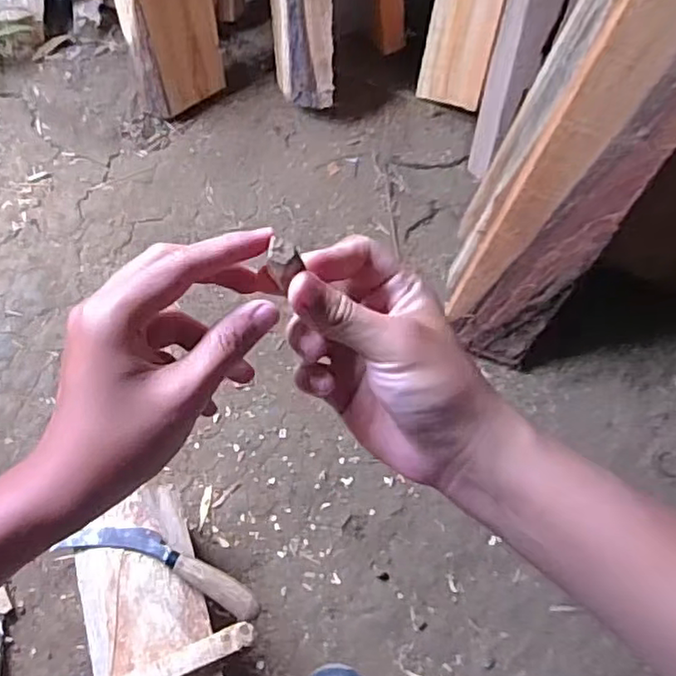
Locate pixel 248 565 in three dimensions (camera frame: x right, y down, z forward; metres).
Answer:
(-0.106, 0.266, 0.699)

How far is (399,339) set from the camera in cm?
31.1

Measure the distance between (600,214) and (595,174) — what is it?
0.144 ft

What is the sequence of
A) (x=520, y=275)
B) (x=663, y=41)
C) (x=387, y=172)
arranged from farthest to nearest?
(x=387, y=172) > (x=520, y=275) > (x=663, y=41)

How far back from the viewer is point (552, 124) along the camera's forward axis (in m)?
0.778

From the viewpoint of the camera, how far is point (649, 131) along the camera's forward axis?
75.4 centimetres

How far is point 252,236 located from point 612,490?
0.202 metres

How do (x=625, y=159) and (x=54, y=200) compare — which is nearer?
(x=625, y=159)

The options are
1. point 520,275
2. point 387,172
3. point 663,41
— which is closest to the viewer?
point 663,41

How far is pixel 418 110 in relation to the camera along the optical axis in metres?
1.116

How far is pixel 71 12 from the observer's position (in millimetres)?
1060

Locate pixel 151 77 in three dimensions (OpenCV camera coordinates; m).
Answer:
(-0.288, -0.381, 0.957)

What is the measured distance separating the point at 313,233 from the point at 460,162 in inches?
10.61

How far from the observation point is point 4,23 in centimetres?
98.8

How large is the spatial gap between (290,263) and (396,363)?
0.226 ft

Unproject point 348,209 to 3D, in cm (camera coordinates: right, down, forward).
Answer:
(0.0, -18.0, 99.1)

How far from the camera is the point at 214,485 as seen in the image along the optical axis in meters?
0.740

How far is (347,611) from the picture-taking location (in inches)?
27.72

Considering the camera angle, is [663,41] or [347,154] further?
[347,154]

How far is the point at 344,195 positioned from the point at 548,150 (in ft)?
1.029

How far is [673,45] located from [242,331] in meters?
0.605

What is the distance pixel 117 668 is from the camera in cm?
51.0
